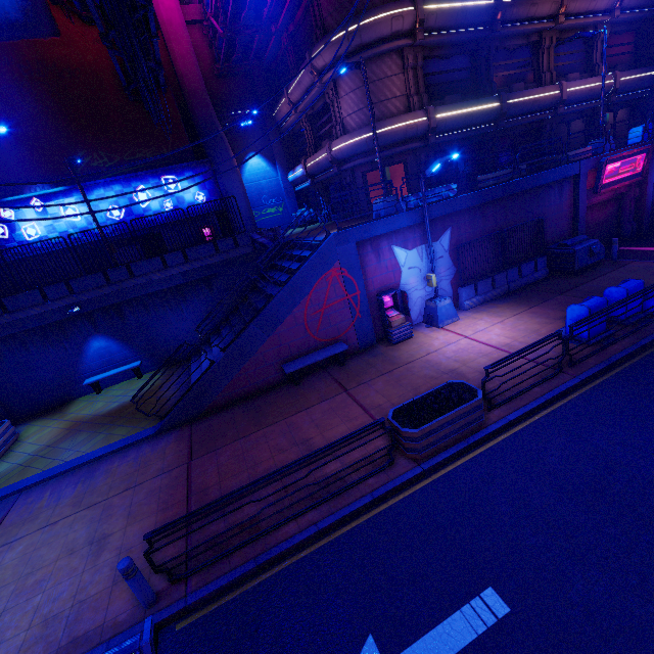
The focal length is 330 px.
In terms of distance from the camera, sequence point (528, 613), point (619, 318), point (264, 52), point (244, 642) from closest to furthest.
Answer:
point (528, 613)
point (244, 642)
point (619, 318)
point (264, 52)

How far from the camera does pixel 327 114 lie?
2116 centimetres

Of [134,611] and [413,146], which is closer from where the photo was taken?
[134,611]

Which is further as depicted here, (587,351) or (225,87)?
(225,87)

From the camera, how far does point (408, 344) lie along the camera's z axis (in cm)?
1255

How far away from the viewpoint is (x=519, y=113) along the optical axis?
19.8m

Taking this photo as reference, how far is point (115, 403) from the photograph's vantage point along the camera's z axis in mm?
13922

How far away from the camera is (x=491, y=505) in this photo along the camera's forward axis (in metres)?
6.13

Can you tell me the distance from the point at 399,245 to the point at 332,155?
10317mm

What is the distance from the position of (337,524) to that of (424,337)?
318 inches

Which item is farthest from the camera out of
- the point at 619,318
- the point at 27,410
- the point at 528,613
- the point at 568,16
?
the point at 568,16

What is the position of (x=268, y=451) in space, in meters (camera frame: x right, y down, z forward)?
(-1.58, 3.34, 8.80)

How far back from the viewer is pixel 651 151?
16.4 meters

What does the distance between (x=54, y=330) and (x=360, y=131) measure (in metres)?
18.0

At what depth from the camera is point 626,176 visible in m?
16.4

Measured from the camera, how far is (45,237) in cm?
1864

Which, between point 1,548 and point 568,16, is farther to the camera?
point 568,16

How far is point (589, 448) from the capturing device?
674cm

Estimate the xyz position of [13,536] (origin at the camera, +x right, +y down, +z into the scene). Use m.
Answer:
(-7.79, 5.22, 8.13)

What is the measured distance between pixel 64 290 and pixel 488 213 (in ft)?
61.8

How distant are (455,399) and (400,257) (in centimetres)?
711

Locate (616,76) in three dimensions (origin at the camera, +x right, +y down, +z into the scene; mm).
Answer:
(19006, -16459, 21453)

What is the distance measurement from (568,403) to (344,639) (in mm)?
7070
